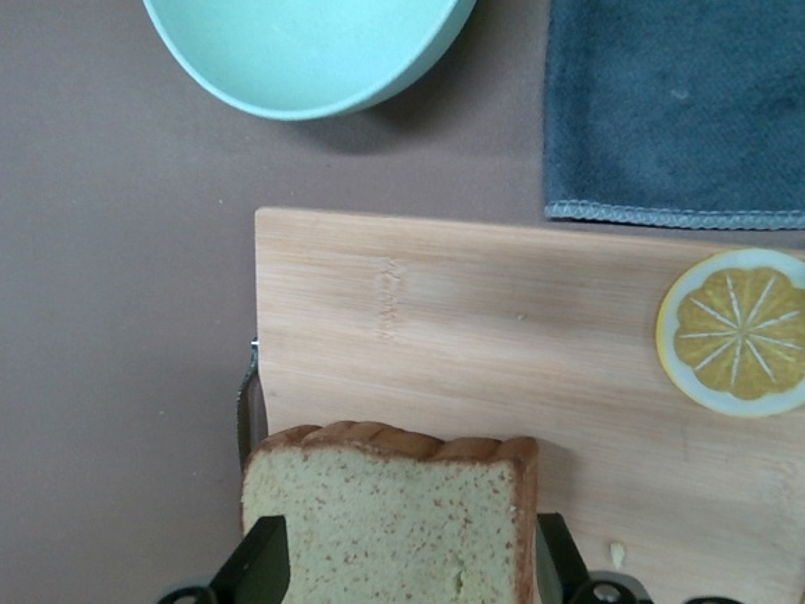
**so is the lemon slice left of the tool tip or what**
No.

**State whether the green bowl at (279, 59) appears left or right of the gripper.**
left

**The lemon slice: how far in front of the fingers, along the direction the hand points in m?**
0.023

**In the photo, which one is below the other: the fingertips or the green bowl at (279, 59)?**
The fingertips.

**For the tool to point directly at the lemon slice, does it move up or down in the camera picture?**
up

